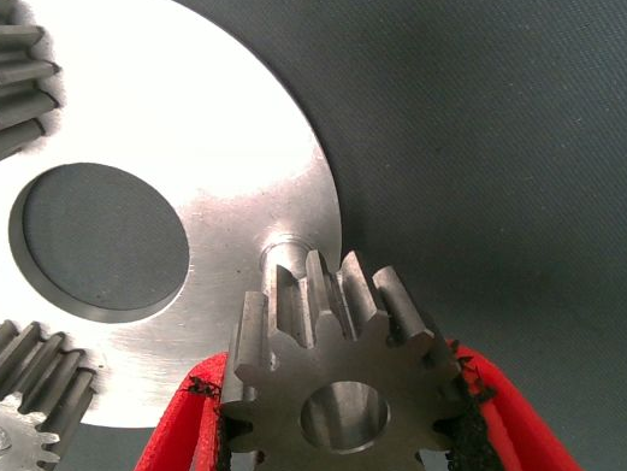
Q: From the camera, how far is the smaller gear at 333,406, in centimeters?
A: 8.6 centimeters.
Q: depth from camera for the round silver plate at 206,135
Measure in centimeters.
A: 11.9 centimeters.
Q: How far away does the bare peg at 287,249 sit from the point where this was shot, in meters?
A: 0.126 meters.
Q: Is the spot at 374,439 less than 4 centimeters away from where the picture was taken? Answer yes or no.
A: No.
